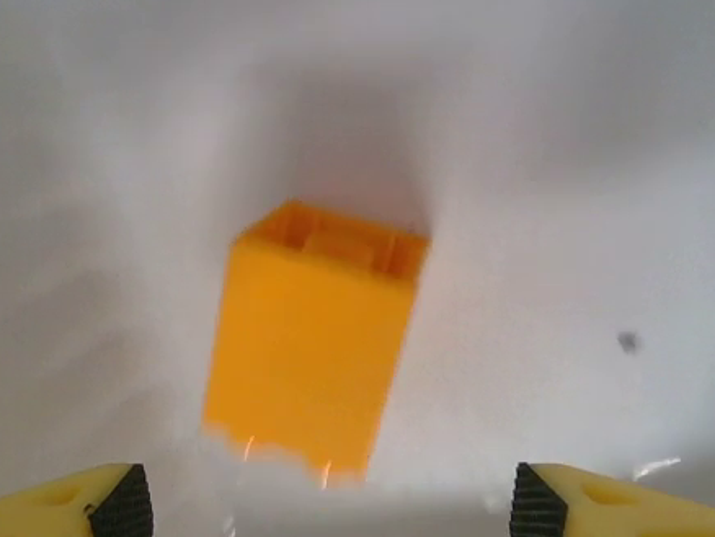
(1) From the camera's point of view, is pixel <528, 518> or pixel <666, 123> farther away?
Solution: Pixel <666, 123> is farther.
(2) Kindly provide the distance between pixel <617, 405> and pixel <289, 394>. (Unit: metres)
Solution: roughly 0.071 meters
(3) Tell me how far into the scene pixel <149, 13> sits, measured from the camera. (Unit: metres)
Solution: Looks like 0.126 meters.
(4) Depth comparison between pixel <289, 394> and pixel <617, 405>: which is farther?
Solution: Looks like pixel <617, 405>.
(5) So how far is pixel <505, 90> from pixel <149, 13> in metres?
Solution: Approximately 0.072 meters.
